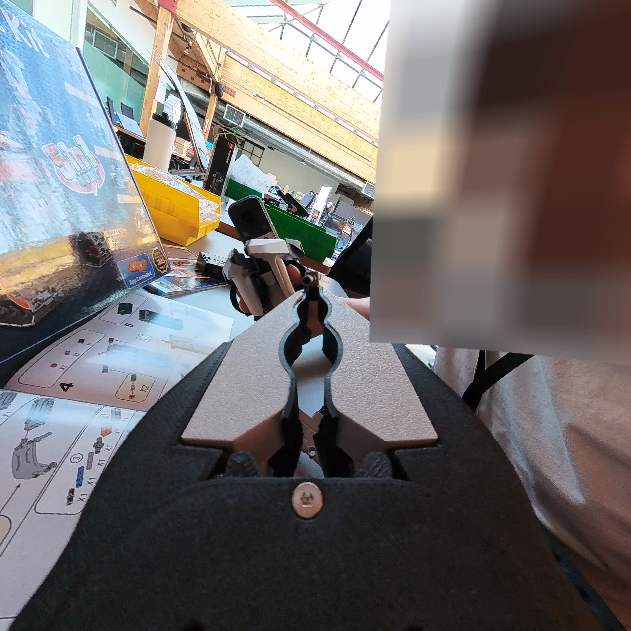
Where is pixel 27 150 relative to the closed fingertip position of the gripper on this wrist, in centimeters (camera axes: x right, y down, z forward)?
(-19.7, -9.9, 2.9)

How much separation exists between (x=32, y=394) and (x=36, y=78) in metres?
0.235

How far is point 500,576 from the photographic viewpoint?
41mm

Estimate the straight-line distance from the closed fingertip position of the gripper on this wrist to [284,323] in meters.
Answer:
0.052

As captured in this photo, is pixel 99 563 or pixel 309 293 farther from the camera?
pixel 309 293

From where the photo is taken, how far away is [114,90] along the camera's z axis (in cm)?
487.0

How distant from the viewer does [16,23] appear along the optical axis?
19.4cm

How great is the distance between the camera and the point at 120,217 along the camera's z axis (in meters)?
0.261

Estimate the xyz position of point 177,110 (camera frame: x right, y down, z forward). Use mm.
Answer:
(-2490, -3687, 4771)

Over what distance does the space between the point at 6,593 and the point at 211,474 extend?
122mm

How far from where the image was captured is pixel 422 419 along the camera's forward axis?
69mm

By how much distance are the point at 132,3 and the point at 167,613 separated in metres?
8.315

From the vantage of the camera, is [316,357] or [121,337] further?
[316,357]

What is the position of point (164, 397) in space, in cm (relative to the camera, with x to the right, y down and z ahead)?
(-4.3, 2.3, 7.5)

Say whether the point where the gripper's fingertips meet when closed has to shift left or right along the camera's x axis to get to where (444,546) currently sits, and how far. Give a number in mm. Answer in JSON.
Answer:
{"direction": "right", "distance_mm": 22}

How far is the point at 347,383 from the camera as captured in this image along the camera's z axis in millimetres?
79

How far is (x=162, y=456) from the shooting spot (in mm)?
61

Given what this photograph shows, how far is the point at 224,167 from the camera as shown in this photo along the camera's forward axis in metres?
1.215

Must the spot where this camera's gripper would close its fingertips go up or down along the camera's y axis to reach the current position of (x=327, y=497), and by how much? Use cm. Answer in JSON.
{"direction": "down", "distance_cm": 4.9}

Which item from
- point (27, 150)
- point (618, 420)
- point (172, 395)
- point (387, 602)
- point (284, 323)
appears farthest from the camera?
point (618, 420)

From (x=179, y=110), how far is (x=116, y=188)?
20.295 ft

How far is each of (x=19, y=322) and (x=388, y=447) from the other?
217 millimetres

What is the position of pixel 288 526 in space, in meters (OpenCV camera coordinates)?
(-0.005, 0.037, 0.047)

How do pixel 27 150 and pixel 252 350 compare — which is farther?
pixel 27 150

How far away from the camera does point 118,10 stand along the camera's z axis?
474.9 cm

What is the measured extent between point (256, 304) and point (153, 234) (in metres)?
0.173

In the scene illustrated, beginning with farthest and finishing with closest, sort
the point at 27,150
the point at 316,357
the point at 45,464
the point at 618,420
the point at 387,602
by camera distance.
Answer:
the point at 316,357 > the point at 618,420 > the point at 27,150 > the point at 45,464 > the point at 387,602
